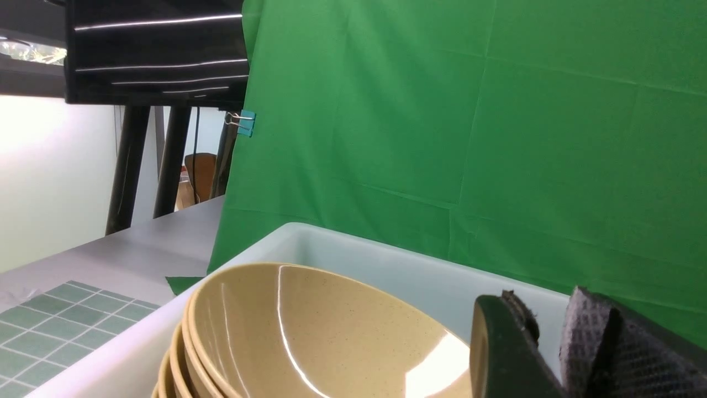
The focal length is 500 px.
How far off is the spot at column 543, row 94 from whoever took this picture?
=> Somewhere near 63 cm.
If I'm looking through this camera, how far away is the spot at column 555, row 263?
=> Around 66 cm.
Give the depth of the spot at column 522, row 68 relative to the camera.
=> About 63 cm.
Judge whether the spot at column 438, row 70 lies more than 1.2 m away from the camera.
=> no
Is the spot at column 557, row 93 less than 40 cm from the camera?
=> no
